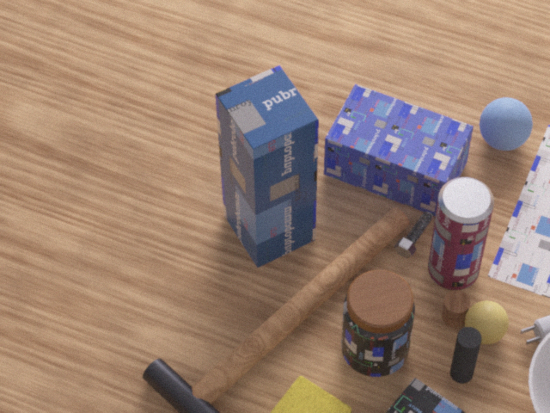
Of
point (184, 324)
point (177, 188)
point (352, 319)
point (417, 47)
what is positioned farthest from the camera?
point (417, 47)

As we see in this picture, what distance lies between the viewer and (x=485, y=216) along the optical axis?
4.415ft

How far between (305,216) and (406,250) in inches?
4.41

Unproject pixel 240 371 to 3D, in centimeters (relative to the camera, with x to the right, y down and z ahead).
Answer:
(-3.4, 16.0, 138.2)

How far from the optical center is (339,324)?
143.2 centimetres

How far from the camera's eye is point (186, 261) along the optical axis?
1474 millimetres

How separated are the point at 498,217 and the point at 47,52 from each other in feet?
1.789

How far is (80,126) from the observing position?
1571 millimetres

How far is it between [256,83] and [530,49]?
1.407 feet

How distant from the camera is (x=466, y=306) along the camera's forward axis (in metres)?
1.408

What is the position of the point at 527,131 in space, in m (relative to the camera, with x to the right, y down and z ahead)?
(0.268, -0.080, 1.514)

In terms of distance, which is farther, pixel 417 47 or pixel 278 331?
pixel 417 47

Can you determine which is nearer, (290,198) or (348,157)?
(290,198)

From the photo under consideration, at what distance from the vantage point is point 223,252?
148.0 cm

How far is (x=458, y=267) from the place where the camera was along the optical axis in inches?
55.48

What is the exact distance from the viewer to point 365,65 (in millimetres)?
1615

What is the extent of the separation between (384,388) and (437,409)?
0.065 m
